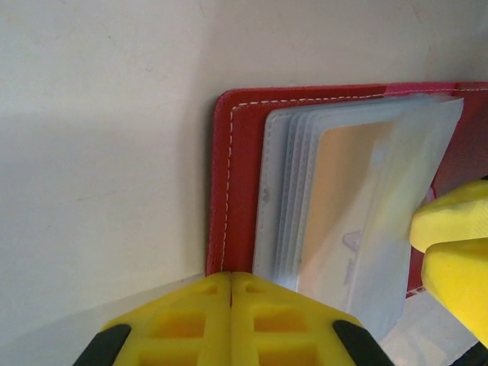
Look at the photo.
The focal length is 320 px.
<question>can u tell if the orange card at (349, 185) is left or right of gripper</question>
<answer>right</answer>
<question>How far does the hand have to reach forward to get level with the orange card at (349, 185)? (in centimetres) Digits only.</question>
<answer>1.5</answer>
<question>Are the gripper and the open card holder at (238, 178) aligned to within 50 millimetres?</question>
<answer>yes</answer>
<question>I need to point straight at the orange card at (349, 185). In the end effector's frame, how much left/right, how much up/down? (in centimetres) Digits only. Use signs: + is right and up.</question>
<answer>[3.5, 2.6]</answer>
